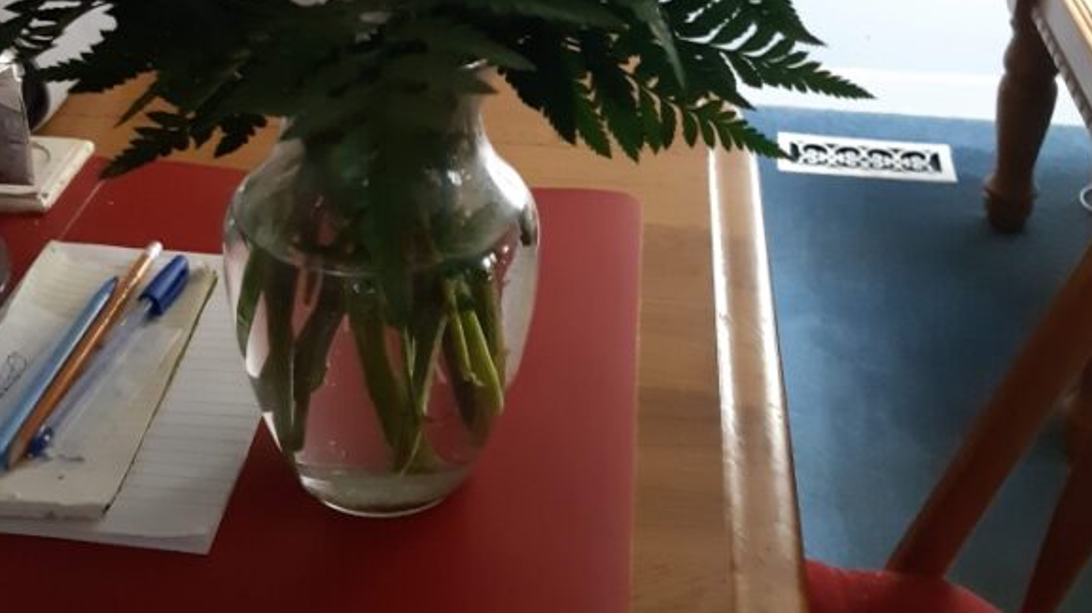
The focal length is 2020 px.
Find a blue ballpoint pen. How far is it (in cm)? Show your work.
Pixel: (116, 347)
Edge pixels: (33, 456), (186, 258)
Size in pixels = sqrt((186 - 33)^2 + (456 - 258)^2) = 250 px
Actual size ≈ 12.2 cm
Depth = focal length * actual size / size in pixels = 2020 * 12.2 / 250 = 98.6 cm
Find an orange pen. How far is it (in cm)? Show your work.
Pixel: (80, 354)
Edge pixels: (6, 462), (156, 243)
Size in pixels = sqrt((156 - 6)^2 + (462 - 243)^2) = 265 px
Actual size ≈ 12.4 cm
Depth = focal length * actual size / size in pixels = 2020 * 12.4 / 265 = 94.5 cm
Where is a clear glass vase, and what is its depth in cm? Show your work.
Pixel: (385, 309)
Edge pixels: (366, 509), (407, 139)
Size in pixels = sqrt((407 - 366)^2 + (509 - 139)^2) = 372 px
Actual size ≈ 15.6 cm
Depth = focal length * actual size / size in pixels = 2020 * 15.6 / 372 = 84.7 cm
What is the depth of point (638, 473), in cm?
91.8
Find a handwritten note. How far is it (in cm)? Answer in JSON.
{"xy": [159, 466], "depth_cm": 90.2}
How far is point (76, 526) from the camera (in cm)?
86.8
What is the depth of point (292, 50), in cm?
71.5
